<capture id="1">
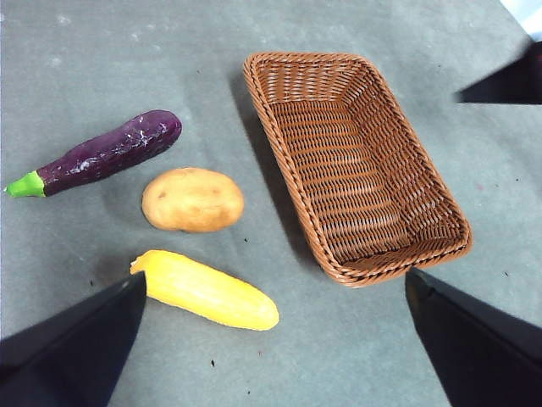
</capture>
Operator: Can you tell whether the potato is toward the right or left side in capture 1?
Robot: Left
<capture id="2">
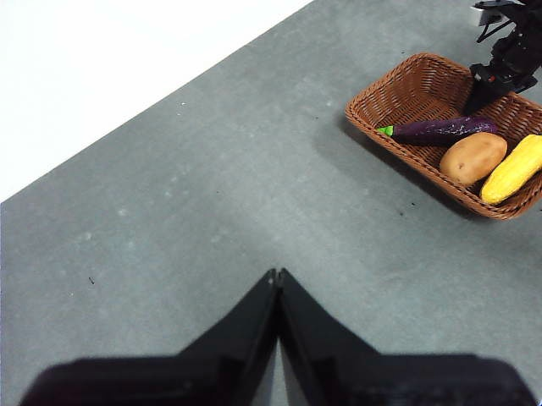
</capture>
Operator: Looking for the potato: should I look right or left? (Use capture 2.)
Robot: Right
